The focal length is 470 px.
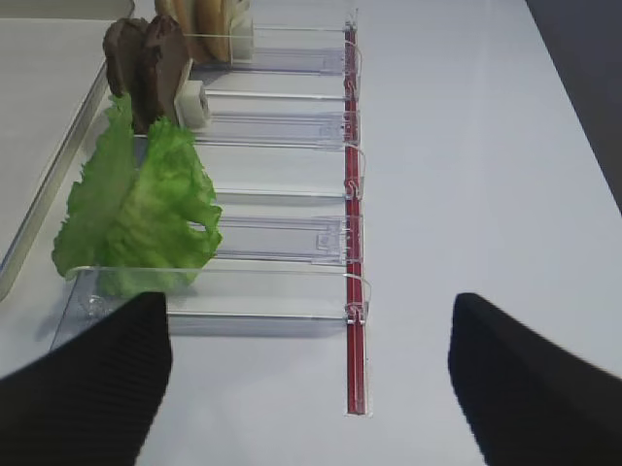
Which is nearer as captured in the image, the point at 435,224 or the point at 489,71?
the point at 435,224

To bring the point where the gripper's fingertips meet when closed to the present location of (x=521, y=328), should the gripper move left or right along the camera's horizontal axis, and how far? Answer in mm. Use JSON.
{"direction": "right", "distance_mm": 43}

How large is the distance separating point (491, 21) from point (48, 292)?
1.620 ft

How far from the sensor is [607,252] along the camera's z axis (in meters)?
0.339

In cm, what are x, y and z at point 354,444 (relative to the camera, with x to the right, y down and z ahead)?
(2.2, 12.4, 26.1)

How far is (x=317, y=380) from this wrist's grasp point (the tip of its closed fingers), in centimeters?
17.5

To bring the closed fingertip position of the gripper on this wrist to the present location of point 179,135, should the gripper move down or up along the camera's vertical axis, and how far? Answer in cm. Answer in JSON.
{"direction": "up", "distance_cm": 7.3}

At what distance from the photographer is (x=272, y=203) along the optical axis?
0.363m

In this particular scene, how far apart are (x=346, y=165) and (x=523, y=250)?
14.7 centimetres

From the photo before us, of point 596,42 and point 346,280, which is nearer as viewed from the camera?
point 346,280

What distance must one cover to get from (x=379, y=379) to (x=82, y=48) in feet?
1.391

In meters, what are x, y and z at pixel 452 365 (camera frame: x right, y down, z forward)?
(0.034, 0.037, 0.119)

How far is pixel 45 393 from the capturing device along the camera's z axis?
0.072 m

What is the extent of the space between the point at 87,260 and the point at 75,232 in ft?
0.090

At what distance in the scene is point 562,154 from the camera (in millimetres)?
397

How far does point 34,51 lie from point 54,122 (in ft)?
0.382

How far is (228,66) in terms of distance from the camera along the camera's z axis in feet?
1.525

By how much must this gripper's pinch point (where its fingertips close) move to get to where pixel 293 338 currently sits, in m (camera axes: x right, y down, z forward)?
(-0.012, 0.050, 0.175)

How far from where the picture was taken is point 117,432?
0.093m

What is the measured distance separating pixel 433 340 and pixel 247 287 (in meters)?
0.125

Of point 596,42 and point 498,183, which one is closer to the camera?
point 498,183

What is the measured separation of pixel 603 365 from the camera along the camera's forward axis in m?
0.289

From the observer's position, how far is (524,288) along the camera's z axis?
1.050 ft

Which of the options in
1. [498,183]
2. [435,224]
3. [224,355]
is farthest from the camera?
[498,183]

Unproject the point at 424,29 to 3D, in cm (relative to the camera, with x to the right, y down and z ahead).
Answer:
(11.7, -20.1, 50.8)

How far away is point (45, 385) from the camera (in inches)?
2.94

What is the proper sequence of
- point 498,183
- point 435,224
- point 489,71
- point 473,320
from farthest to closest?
point 489,71 → point 498,183 → point 435,224 → point 473,320
